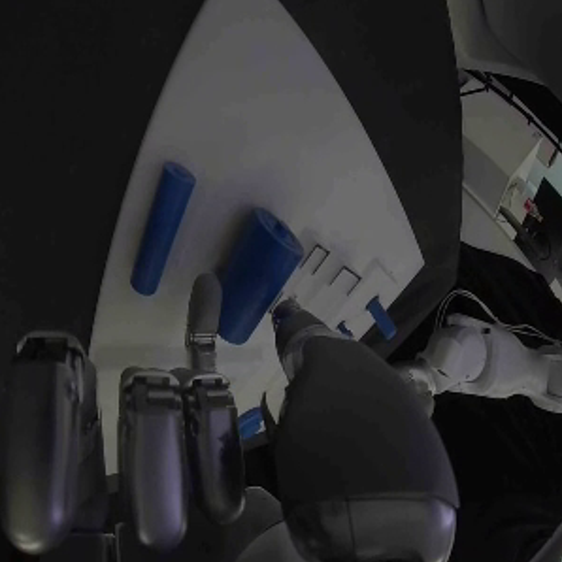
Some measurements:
Which one is closer up, pixel [174, 121] or pixel [364, 151]?
pixel [174, 121]

Which one is closer up, pixel [261, 97] or pixel [457, 176]?
pixel [261, 97]

Which one is closer up, pixel [146, 138] or pixel [364, 161]?
pixel [146, 138]

So is pixel [240, 99] further from the camera than 19 cm, would you say?
no

how far pixel [240, 99] from pixel [457, 176]
(in cm) Digits only.
28.8

Could you work out the distance between pixel [174, 121] and pixel [146, 138]? (in cm) Digits only.
1.2

Pixel [364, 161] and pixel [364, 151]: distance? (in cm) Digits only.
0.6

